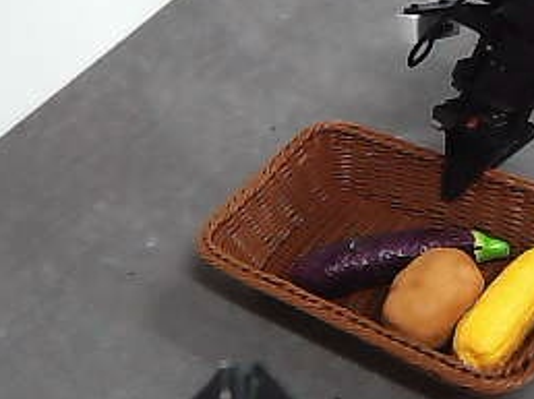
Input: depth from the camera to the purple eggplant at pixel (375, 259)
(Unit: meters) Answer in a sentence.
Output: The z-distance from the camera to the purple eggplant at pixel (375, 259) is 0.725 meters.
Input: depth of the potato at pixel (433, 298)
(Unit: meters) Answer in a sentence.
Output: The z-distance from the camera to the potato at pixel (433, 298) is 0.672 meters.
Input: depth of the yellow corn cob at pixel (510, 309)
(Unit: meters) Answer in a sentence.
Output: The z-distance from the camera to the yellow corn cob at pixel (510, 309) is 0.651 meters.
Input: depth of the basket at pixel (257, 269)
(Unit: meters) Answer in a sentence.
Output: The z-distance from the camera to the basket at pixel (257, 269) is 0.746 meters.
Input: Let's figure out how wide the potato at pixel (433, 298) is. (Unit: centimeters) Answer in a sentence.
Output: Side to side, the width of the potato at pixel (433, 298) is about 5.6 centimeters.
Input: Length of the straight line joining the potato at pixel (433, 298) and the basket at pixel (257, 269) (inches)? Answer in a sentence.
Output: The segment joining the potato at pixel (433, 298) and the basket at pixel (257, 269) has a length of 5.7 inches.
